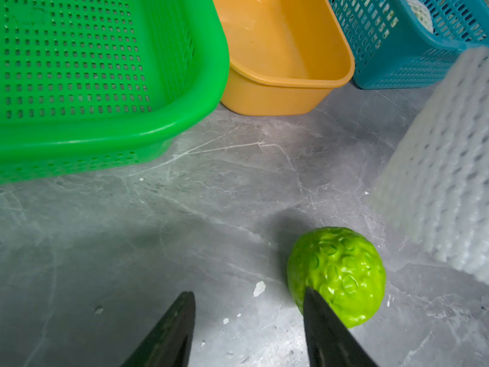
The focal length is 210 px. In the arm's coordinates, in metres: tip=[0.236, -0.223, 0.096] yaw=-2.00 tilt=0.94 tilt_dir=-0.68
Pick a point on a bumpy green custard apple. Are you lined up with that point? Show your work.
Bumpy green custard apple: at (335, 263)
Where the gripper would land, going straight down: (221, 294)
Offset right in the picture ~ 0.066 m
Offset up in the picture ~ 0.018 m
Picture right, in the arm's axes = (cos(yaw), sin(yaw)) = (cos(-2.00), sin(-2.00)) = (-0.416, -0.909)
Picture up, in the arm's axes = (-sin(yaw), cos(yaw)) = (0.909, -0.416)
Move = offset right * picture right + offset up * picture up = 0.066 * (-0.416, -0.909) + 0.018 * (0.909, -0.416) = (-0.011, -0.067) m
New position = tip + move = (0.236, -0.223) + (-0.011, -0.067) = (0.225, -0.290) m
Length of the move = sqrt((-0.011)**2 + (-0.067)**2) = 0.068 m
Lined up (within 0.02 m)? 0.068 >= 0.02, so no
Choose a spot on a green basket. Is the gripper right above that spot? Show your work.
Green basket: at (95, 78)
Where the gripper would land, going straight down: (221, 294)
Offset right in the picture ~ -0.132 m
Offset up in the picture ~ 0.173 m
Picture right, in the arm's axes = (cos(yaw), sin(yaw)) = (cos(-2.00), sin(-2.00)) = (-0.416, -0.909)
Picture up, in the arm's axes = (-sin(yaw), cos(yaw)) = (0.909, -0.416)
Move = offset right * picture right + offset up * picture up = -0.132 * (-0.416, -0.909) + 0.173 * (0.909, -0.416) = (0.212, 0.048) m
New position = tip + move = (0.236, -0.223) + (0.212, 0.048) = (0.448, -0.175) m
Length of the move = sqrt(0.212**2 + 0.048**2) = 0.217 m
Lined up (within 0.02 m)? 0.217 >= 0.02, so no
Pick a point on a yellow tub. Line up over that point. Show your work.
Yellow tub: at (292, 60)
Where the gripper would land, going straight down: (221, 294)
Offset right in the picture ~ 0.083 m
Offset up in the picture ~ 0.280 m
Picture right, in the arm's axes = (cos(yaw), sin(yaw)) = (cos(-2.00), sin(-2.00)) = (-0.416, -0.909)
Picture up, in the arm's axes = (-sin(yaw), cos(yaw)) = (0.909, -0.416)
Move = offset right * picture right + offset up * picture up = 0.083 * (-0.416, -0.909) + 0.280 * (0.909, -0.416) = (0.220, -0.192) m
New position = tip + move = (0.236, -0.223) + (0.220, -0.192) = (0.456, -0.415) m
Length of the move = sqrt(0.220**2 + (-0.192)**2) = 0.292 m
Lined up before the move (within 0.02 m)? 0.292 >= 0.02, so no
